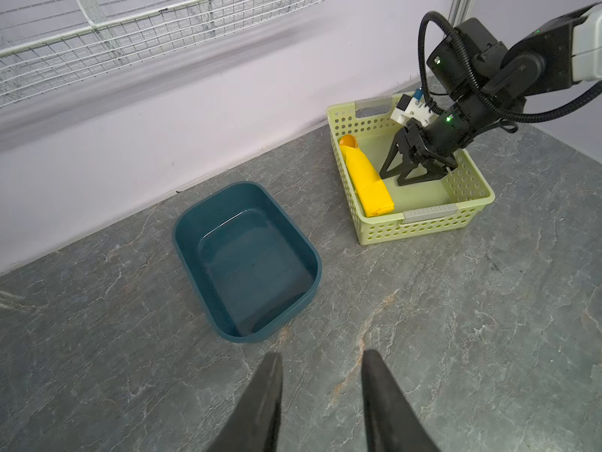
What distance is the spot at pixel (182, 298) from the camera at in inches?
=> 16.9 inches
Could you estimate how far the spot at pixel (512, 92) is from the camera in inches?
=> 10.8 inches
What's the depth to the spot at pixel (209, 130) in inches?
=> 21.6 inches
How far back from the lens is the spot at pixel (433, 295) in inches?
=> 14.9 inches
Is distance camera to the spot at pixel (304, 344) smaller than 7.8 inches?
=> No
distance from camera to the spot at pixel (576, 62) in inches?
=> 9.1 inches
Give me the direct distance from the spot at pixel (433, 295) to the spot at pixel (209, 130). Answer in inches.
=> 20.4 inches
